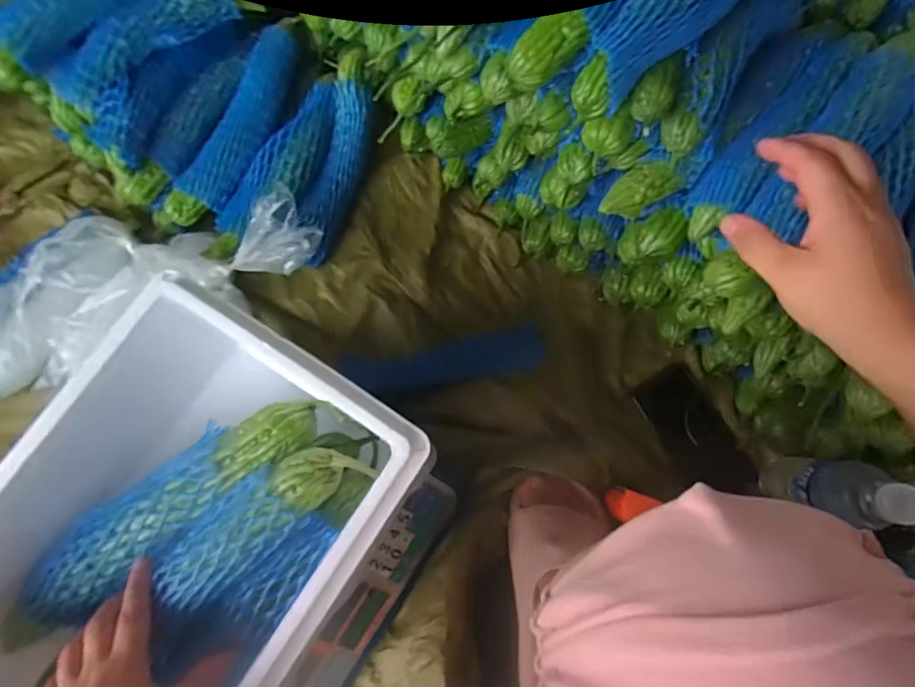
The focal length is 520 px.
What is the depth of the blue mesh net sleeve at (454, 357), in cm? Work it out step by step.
Edges: (349, 380), (544, 345)
True span ≈ 23.7 cm
Apparent span = √((544 − 349)² + (380 − 345)²) = 198 px
Distance = focal length × true span ÷ apparent span = 520 × 23.7 ÷ 198 = 62.2 cm
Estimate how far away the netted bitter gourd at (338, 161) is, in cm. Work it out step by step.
Edges: (362, 84), (312, 266)
True span ≈ 25.0 cm
Apparent span = √((362 − 312)² + (266 − 84)²) = 189 px
Distance = focal length × true span ÷ apparent span = 520 × 25.0 ÷ 189 = 68.8 cm
